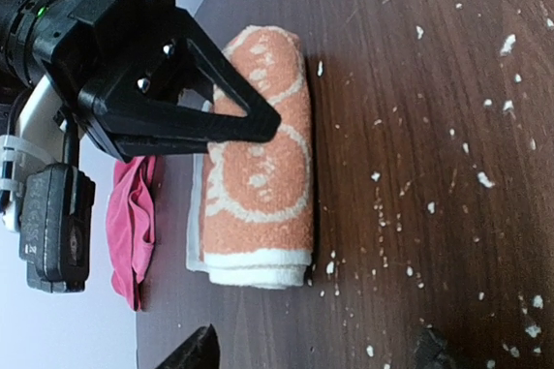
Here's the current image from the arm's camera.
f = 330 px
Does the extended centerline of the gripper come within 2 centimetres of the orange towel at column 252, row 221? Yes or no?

No

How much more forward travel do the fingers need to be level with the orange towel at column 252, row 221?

Depth-wise, along the approach, the orange towel at column 252, row 221 lies in front of the fingers by 4.9 centimetres.

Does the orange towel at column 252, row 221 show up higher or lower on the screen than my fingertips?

In the photo, the orange towel at column 252, row 221 appears higher than the fingertips.

